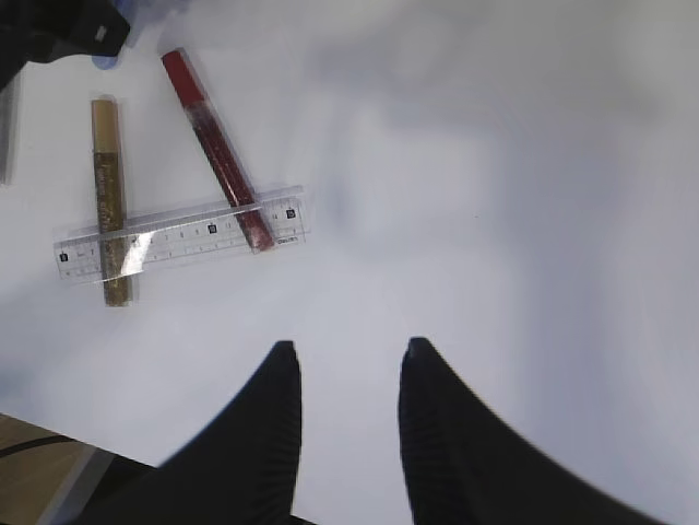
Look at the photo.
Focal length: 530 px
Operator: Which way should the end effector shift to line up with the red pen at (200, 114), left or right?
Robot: left
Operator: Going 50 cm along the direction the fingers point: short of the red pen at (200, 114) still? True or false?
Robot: false
